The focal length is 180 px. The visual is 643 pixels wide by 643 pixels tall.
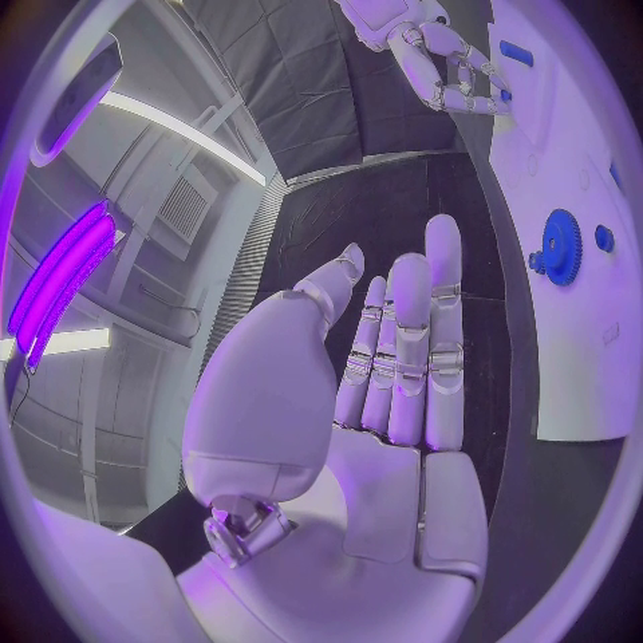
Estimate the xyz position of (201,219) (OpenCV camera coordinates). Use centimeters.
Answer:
(-133.2, -89.6, 155.9)

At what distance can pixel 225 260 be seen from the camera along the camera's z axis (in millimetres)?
1477

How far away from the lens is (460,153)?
2.512ft

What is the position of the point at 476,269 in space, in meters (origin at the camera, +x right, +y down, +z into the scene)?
(0.641, -0.180, 0.601)

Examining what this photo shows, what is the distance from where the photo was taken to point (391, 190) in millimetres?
895

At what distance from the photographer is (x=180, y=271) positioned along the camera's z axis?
154.2 centimetres

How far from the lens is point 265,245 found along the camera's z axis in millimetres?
1269

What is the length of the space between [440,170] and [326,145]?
751 millimetres

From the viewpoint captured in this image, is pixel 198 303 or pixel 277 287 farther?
pixel 198 303

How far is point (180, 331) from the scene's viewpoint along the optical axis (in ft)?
4.789

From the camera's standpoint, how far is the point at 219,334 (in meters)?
1.217

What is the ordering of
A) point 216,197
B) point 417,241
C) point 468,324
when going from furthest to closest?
point 216,197 → point 417,241 → point 468,324

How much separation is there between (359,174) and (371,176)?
9.6 cm

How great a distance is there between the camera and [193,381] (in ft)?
3.903

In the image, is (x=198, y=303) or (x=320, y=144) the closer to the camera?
(x=320, y=144)

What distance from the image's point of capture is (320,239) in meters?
1.015

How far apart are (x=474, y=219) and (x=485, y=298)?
337 mm

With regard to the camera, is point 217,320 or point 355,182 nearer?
point 355,182

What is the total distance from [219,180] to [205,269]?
39.87 inches

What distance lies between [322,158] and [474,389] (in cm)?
141.5

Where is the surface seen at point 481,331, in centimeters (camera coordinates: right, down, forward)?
(60.4, 2.7, 54.7)

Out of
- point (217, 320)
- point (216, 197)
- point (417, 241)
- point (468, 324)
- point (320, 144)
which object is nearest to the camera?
point (468, 324)

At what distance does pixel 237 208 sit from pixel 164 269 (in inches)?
37.53
